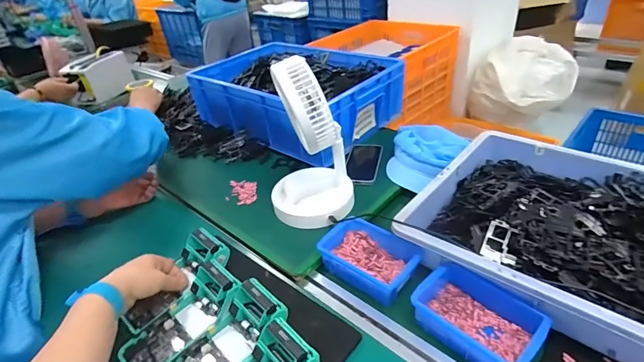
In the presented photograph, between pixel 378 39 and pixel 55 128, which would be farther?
pixel 378 39

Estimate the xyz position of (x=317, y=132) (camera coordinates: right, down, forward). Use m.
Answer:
(-0.007, -0.074, 0.564)

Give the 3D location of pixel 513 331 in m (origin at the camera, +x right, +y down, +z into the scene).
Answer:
(0.254, 0.198, 0.486)

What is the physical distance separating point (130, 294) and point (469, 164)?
23.87 inches

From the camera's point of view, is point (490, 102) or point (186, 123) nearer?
point (186, 123)

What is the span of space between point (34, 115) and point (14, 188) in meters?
0.118

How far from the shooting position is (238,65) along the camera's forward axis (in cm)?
109.4

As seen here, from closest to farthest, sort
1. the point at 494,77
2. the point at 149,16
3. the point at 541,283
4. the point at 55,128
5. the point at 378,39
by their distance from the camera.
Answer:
1. the point at 541,283
2. the point at 55,128
3. the point at 494,77
4. the point at 378,39
5. the point at 149,16

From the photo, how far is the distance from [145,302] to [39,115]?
13.49 inches

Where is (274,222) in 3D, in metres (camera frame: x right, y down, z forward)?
(-0.090, 0.079, 0.698)

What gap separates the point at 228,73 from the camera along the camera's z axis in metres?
1.086

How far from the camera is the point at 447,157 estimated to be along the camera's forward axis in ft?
2.422

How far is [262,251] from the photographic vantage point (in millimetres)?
659

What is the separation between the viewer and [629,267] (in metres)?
0.468

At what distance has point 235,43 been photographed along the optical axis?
2296 millimetres

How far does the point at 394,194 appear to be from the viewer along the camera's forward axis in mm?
733

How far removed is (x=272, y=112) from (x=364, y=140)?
9.28 inches

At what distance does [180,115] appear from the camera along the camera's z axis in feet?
3.580

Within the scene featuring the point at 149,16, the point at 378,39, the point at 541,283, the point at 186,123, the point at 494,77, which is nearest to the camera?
the point at 541,283

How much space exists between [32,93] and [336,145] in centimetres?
107.2

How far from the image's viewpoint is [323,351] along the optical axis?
488mm

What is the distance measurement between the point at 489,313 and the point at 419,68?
1025 mm

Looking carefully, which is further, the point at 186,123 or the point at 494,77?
the point at 494,77
